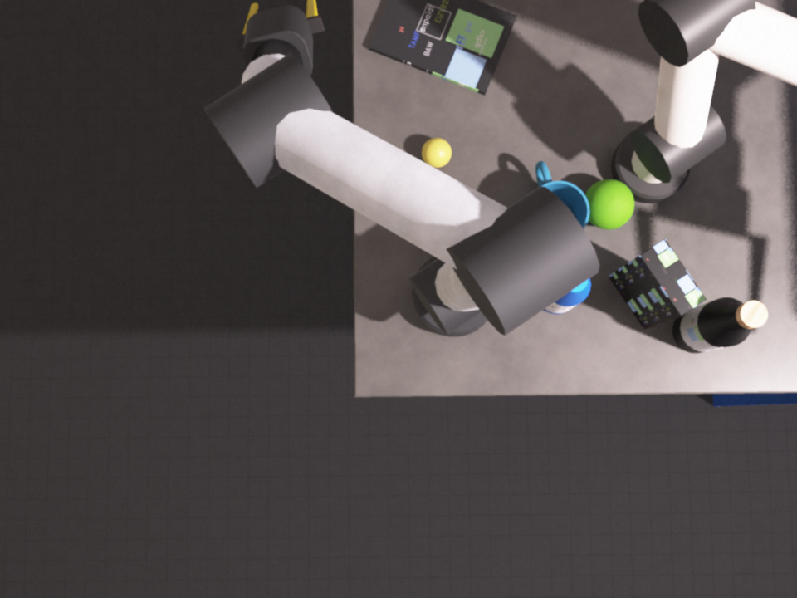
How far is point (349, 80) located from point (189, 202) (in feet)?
1.52

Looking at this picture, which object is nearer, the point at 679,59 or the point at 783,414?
the point at 679,59

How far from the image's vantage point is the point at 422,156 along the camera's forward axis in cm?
138.5

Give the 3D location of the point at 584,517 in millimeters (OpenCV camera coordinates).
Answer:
(413, 485, 2282)

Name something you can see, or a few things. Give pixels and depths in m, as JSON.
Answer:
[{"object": "ball", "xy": [436, 152], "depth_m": 1.370}]

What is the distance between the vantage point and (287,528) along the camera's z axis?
2277 millimetres

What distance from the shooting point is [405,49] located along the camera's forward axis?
1.42m

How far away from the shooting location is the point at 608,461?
90.41 inches

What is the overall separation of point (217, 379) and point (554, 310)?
1156mm

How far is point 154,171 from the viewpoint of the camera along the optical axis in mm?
2368

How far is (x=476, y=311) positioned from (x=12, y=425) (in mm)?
1436

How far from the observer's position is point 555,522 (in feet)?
7.48

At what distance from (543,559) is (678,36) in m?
1.52

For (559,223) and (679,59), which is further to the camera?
(679,59)

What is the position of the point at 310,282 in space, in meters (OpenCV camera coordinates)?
(-0.199, -0.037, 2.340)

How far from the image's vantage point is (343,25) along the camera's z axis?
2.41 meters

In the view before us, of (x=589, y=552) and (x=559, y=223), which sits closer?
(x=559, y=223)

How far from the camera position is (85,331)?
7.627ft
